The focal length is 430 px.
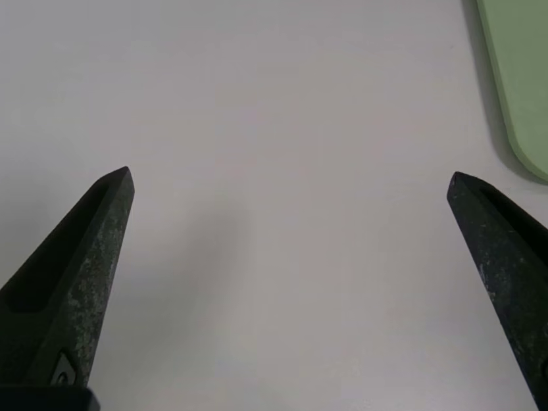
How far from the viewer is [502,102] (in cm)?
29.6

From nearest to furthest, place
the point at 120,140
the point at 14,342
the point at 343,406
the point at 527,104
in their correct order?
the point at 14,342 < the point at 343,406 < the point at 120,140 < the point at 527,104

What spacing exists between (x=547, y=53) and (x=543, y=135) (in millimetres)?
72

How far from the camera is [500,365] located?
248mm

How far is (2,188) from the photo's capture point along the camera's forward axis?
26.6cm

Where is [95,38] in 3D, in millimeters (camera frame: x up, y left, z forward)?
(124, 133, 306)

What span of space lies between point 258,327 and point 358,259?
0.073 metres

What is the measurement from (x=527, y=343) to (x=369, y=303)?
168 mm

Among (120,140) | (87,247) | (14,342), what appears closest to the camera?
(14,342)

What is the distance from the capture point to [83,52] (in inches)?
11.89

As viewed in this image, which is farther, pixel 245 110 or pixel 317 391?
pixel 245 110

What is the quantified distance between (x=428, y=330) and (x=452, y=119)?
5.70 inches

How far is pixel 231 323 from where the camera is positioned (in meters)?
0.247

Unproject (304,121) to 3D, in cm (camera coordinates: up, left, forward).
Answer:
(5.7, -2.1, 29.2)

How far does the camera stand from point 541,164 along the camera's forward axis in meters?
0.288

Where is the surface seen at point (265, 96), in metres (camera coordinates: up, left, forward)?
(0.077, 0.006, 0.297)

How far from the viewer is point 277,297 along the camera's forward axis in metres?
0.253

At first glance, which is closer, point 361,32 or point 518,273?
point 518,273

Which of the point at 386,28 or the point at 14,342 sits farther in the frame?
the point at 386,28

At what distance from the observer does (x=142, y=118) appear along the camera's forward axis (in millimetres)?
287

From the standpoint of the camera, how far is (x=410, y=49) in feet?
1.038

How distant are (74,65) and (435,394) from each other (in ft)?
1.042

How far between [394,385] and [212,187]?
15.8cm
